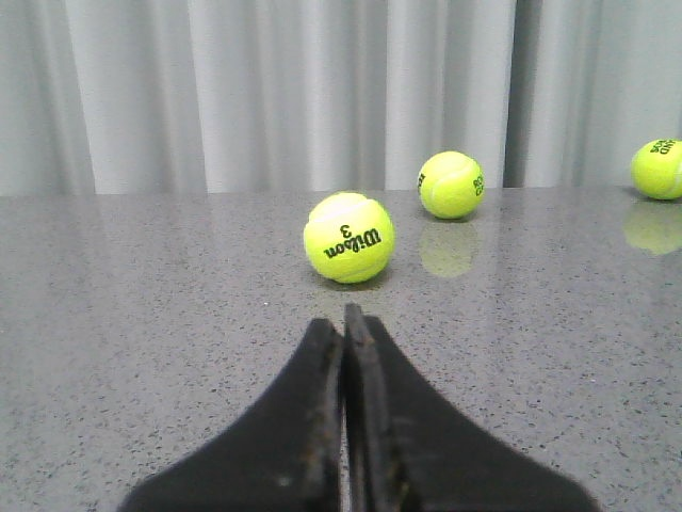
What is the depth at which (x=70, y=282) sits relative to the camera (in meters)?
0.41

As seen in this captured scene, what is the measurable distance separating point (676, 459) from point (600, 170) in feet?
1.68

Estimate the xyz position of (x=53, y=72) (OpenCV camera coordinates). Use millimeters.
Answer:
(-342, -193, 631)

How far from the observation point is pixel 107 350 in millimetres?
310

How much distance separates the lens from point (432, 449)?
64 millimetres

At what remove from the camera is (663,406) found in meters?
0.25

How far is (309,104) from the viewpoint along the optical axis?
62.0 centimetres

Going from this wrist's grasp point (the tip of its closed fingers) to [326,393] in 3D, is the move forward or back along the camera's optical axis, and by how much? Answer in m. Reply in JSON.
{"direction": "back", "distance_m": 0.035}

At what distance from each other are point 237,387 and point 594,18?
579 mm

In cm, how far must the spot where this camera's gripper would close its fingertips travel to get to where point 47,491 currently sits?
16.6

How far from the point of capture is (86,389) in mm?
275

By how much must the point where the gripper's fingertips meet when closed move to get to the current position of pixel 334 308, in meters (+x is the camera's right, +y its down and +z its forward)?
(-0.005, 0.017, 0.236)

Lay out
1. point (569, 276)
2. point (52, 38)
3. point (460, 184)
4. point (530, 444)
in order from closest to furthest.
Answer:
point (530, 444) < point (569, 276) < point (460, 184) < point (52, 38)

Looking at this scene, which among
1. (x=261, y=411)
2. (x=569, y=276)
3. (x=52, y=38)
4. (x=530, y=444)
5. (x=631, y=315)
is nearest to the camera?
(x=261, y=411)

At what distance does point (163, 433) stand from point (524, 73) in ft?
1.85

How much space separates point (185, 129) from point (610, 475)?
1.885ft

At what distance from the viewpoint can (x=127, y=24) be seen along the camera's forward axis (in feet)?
1.98

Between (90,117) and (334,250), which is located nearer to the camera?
(334,250)

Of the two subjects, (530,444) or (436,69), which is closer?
(530,444)

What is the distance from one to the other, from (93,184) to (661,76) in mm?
692

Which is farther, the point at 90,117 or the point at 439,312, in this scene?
the point at 90,117

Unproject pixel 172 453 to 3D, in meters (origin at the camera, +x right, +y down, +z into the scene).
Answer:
(-0.073, 0.095, 0.229)

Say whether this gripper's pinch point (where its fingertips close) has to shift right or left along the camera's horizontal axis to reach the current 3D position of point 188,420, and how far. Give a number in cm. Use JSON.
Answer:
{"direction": "left", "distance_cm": 7.2}

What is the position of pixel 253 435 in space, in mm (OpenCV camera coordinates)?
(-11, 26, 68)

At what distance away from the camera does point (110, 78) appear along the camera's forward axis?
0.61m

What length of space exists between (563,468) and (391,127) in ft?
1.55

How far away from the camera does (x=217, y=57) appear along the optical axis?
0.61 metres
